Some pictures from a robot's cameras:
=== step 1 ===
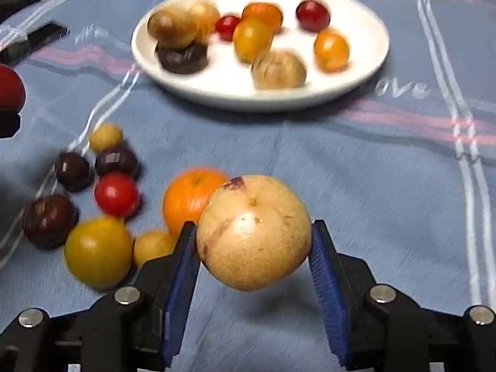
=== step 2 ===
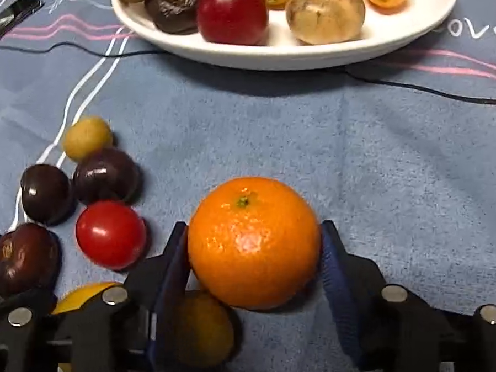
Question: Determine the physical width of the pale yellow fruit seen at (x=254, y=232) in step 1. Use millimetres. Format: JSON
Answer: {"answer_mm": 38}

